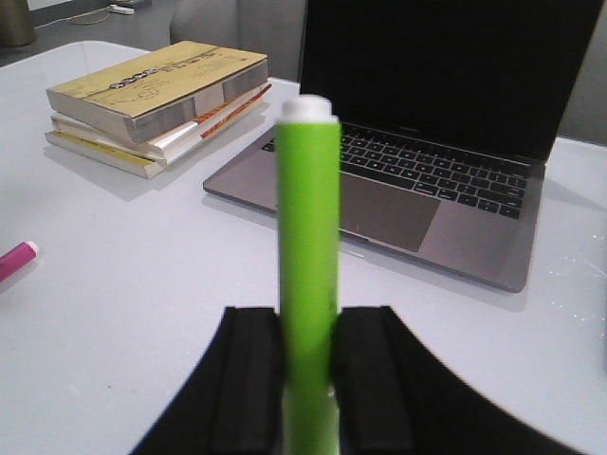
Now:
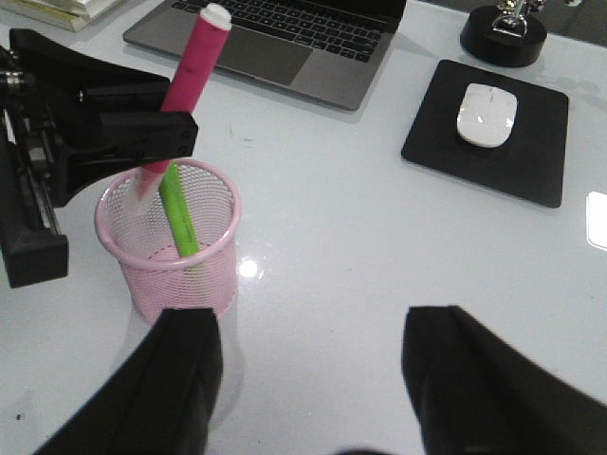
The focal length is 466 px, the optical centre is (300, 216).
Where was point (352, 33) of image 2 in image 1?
[487, 179]
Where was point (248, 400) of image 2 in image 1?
out of view
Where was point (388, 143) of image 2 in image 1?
[579, 348]
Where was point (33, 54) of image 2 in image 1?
moved
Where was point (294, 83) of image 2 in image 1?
[423, 249]
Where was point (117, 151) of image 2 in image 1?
out of view
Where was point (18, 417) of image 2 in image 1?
out of view
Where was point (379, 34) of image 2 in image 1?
[524, 180]
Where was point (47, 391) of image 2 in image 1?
out of view
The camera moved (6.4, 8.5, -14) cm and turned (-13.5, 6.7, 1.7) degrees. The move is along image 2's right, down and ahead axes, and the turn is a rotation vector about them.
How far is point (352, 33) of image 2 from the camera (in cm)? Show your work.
In image 1: (487, 179)
Lens distortion: small
With the camera's turn undone = (487, 179) rotated by (13.5, -6.7, -1.7) degrees = (431, 63)
Shift in x = 431 - 352 = 79 px
Pixels from centre = 431 - 300 = 131 px
Depth = (focal length × move right - pixels from centre × move ahead) / shift = (466 × 6.4 - 131 × (-14)) / 79 = (2982.4 - (-1834)) / 79 = 4816.4 / 79 = 61.0 cm
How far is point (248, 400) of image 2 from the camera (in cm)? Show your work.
In image 1: out of view, so can't triangulate
Depth by eye ≈ 32.5 cm
